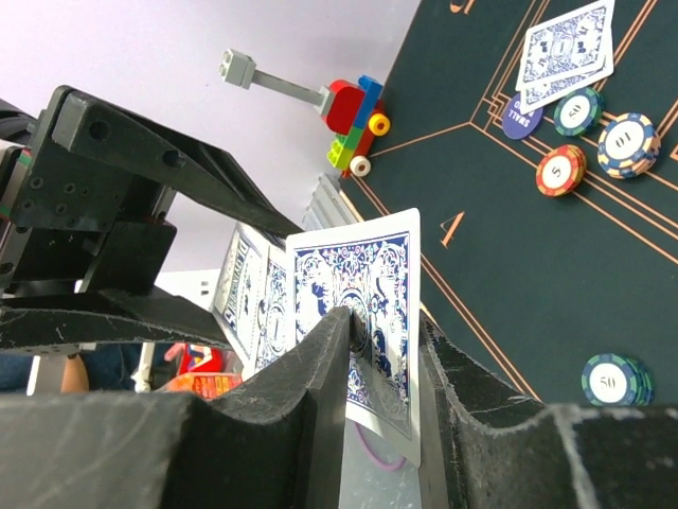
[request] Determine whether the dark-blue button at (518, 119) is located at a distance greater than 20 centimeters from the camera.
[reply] Yep
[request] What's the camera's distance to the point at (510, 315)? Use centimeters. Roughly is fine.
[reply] 40 centimeters
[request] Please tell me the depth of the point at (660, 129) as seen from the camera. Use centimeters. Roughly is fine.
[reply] 31 centimeters
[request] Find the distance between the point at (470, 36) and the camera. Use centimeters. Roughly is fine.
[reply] 51 centimeters
